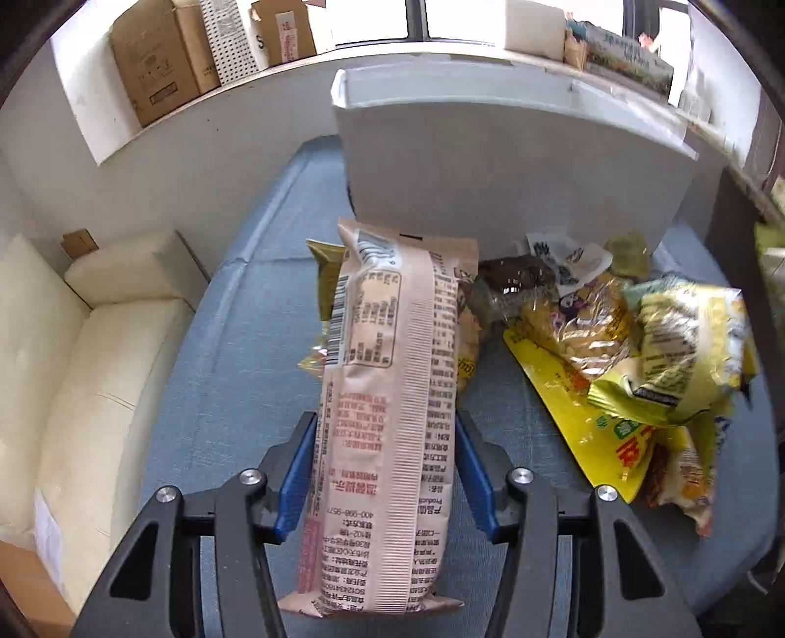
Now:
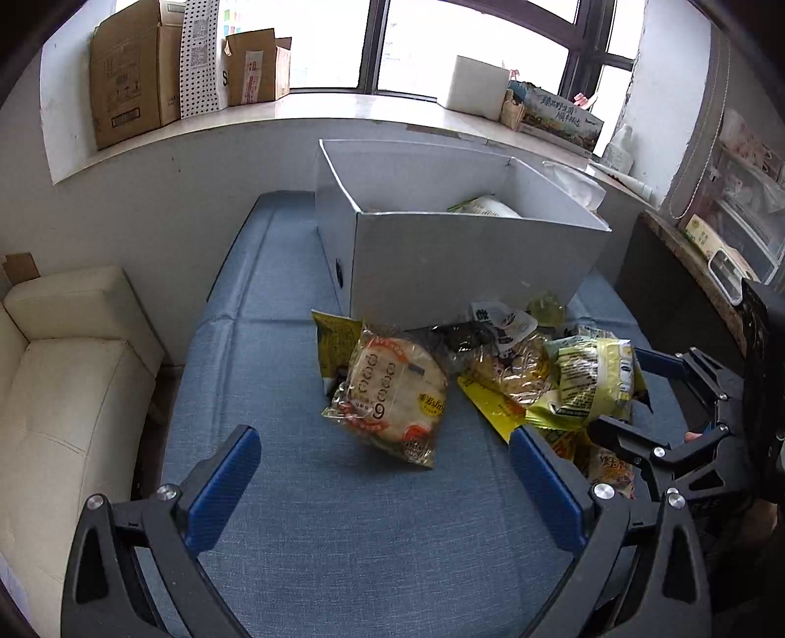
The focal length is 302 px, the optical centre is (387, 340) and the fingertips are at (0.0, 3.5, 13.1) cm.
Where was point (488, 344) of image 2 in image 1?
[545, 285]
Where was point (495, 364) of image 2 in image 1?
[554, 314]
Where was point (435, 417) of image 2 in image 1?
[458, 380]
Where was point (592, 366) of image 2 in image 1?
[690, 325]
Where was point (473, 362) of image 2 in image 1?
[524, 310]
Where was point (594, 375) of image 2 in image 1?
[692, 340]
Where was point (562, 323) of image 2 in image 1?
[647, 273]
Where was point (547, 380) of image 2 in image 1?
[625, 342]
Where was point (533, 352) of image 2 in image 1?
[607, 301]
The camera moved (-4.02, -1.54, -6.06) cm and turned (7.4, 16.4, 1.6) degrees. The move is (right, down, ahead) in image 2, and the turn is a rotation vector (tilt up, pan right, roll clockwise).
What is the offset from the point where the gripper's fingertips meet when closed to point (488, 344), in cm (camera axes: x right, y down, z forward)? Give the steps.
Same point in image 1: (545, 285)
Lens distortion: too large to triangulate
Depth ≈ 23.9 cm
Right of the camera ≈ 8.3 cm
Down from the camera ≈ 0.3 cm
Offset = (right, down, depth) - fingertips = (8.3, 0.3, 23.9) - (0.0, 3.5, 13.1) = (8.3, -3.2, 10.8) cm
Between the fingers? no
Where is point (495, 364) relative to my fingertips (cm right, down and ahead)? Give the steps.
Same point in image 1: (554, 314)
Lens distortion: too large to triangulate
Depth ≈ 23.3 cm
Right of the camera ≈ 8.8 cm
Down from the camera ≈ 2.0 cm
Offset = (right, down, depth) - fingertips = (8.8, 2.0, 23.3) - (0.0, 3.5, 13.1) = (8.8, -1.5, 10.2) cm
Between the fingers? no
